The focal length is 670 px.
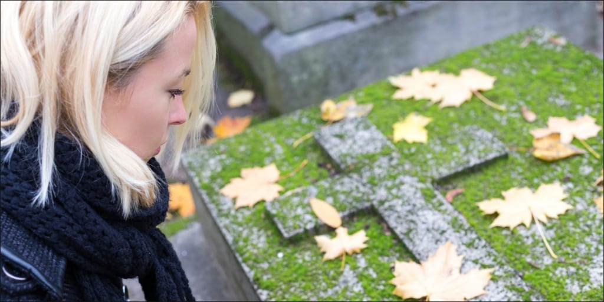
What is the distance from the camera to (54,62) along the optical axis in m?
1.15

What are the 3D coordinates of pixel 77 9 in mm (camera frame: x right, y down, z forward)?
(-377, -238, 1124)

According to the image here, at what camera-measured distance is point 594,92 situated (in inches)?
105

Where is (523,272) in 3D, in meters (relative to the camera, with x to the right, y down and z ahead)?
(0.67, 0.37, 2.01)

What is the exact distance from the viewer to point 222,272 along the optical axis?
2.75 metres

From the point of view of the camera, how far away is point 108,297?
4.58 ft

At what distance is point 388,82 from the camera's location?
9.76ft

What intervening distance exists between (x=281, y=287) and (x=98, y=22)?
1.20 m

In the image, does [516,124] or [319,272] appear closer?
[319,272]

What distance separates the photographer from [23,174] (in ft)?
3.98

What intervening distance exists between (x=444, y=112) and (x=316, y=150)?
547mm

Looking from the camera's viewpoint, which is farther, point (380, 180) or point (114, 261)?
point (380, 180)

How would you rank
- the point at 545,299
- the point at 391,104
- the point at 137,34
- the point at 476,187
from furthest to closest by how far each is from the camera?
the point at 391,104
the point at 476,187
the point at 545,299
the point at 137,34

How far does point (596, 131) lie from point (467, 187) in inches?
21.5

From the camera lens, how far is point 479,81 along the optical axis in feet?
9.27

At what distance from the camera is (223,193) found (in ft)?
8.29

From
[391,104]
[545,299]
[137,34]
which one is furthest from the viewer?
[391,104]

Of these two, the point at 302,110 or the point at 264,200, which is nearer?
the point at 264,200

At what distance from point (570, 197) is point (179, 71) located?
149 cm

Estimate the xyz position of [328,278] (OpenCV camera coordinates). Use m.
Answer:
(0.08, 0.40, 2.12)

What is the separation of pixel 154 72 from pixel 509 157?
62.0 inches

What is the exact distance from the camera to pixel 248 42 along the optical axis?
3.90 m

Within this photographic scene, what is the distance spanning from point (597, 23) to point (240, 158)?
207 cm
